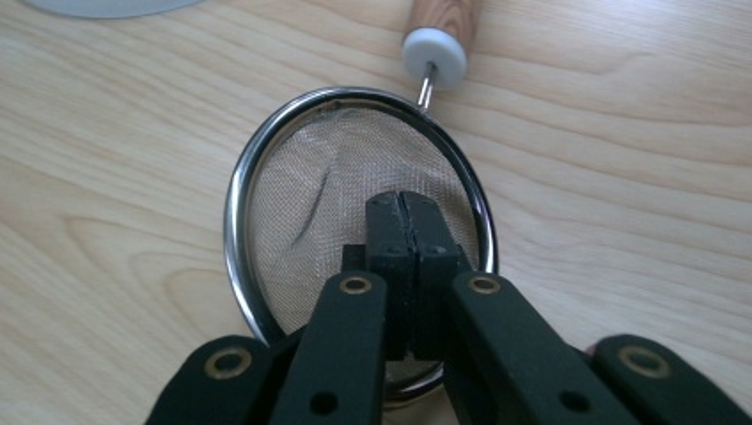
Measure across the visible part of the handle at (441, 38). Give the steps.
True size ~ 2.0 cm
Edge pixels: (406, 29), (471, 47)
Size in pixels = sqrt((471 - 406)**2 + (47 - 29)**2) = 67 px
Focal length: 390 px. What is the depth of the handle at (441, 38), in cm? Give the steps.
Depth = focal length * true size / size in pixels = 390 * 2.0 / 67 = 11.6 cm
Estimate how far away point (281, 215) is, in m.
0.101
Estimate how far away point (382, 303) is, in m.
0.067
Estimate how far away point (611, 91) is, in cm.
12.1
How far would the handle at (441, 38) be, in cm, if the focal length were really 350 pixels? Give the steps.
Depth = focal length * true size / size in pixels = 350 * 2.0 / 67 = 10.4 cm
